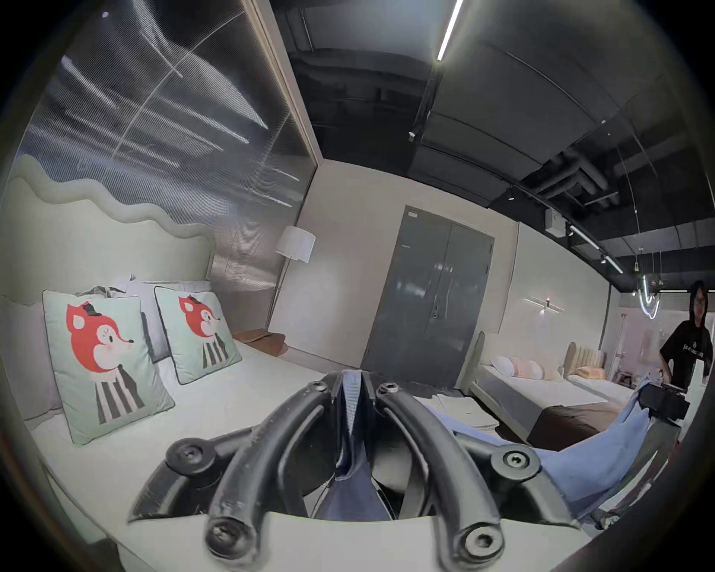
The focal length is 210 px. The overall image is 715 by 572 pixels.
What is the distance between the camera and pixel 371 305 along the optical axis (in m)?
2.742

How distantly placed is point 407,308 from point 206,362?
240.3 centimetres

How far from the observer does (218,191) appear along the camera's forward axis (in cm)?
117.1

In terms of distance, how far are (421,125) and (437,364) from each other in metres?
2.917

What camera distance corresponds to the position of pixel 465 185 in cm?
248.1

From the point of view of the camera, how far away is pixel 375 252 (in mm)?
2754

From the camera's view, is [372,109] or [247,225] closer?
[247,225]

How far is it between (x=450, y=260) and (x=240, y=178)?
8.653ft

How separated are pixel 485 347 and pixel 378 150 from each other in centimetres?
324.5

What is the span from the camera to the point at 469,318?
2.714 meters

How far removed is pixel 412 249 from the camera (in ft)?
9.018

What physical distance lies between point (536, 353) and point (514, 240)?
1.836 meters

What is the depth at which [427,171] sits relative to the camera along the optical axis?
250.0cm

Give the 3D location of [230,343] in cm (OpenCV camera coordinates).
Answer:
(-64.4, 29.1, 91.9)

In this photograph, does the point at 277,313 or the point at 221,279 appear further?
the point at 277,313

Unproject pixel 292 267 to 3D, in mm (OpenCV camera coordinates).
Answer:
(-877, -247, 2756)

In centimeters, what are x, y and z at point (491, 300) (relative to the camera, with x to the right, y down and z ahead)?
(194.5, 21.7, 270.7)

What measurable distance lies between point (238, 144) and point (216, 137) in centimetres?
24.3

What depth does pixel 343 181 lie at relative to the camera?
9.136 feet

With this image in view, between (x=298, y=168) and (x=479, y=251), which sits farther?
(x=479, y=251)

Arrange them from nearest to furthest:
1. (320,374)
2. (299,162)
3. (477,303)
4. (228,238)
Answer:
(320,374) < (228,238) < (299,162) < (477,303)

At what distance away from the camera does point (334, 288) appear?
2.747 meters

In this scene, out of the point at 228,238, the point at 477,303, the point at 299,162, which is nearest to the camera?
the point at 228,238
